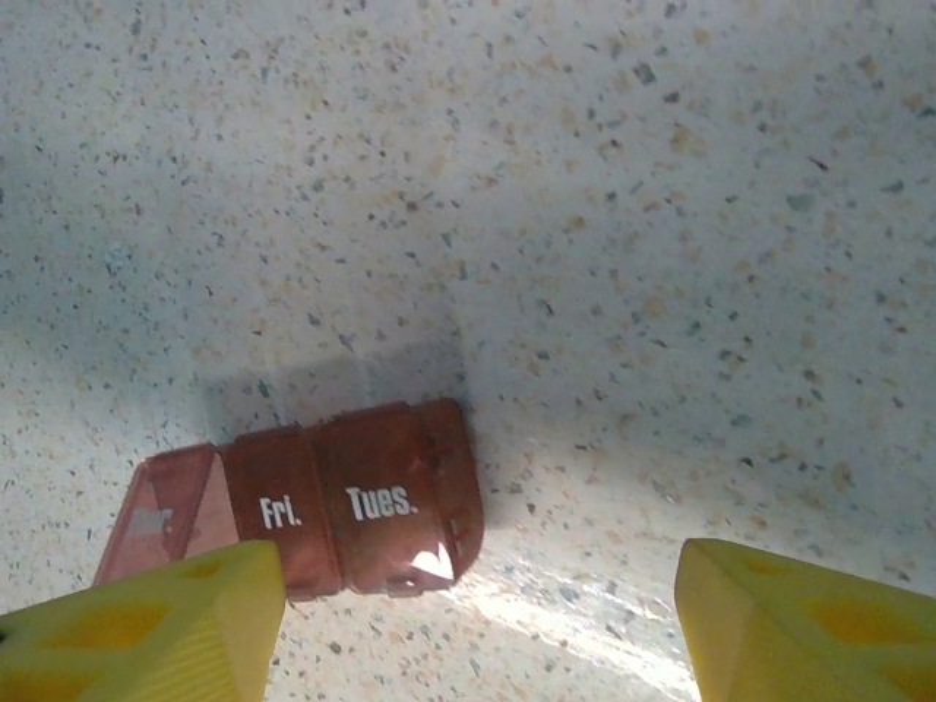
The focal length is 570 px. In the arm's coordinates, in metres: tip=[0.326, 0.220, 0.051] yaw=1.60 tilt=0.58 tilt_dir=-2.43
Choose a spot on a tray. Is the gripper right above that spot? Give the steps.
Tray: pixel (338, 505)
Spot straight below the gripper: (546, 504)
Offset right in the image ≈ -0.040 m
Offset up in the image ≈ 0.002 m
Image right, in the arm's axes = (cos(yaw), sin(yaw)) = (cos(1.60), sin(1.60)) = (-0.029, 1.000)
Image up, in the arm's axes = (-sin(yaw), cos(yaw)) = (-1.000, -0.029)
Move = offset right · image right + offset up · image up = -0.040 · (-0.029, 1.000) + 0.002 · (-1.000, -0.029) = (-0.001, -0.040) m
Goal = tip + move = (0.326, 0.220) + (-0.001, -0.040) = (0.325, 0.180) m
Distance to move = √((-0.001)² + (-0.040)²) = 0.040 m
Lined up (within 0.02 m)? 0.040 ≥ 0.02, so no
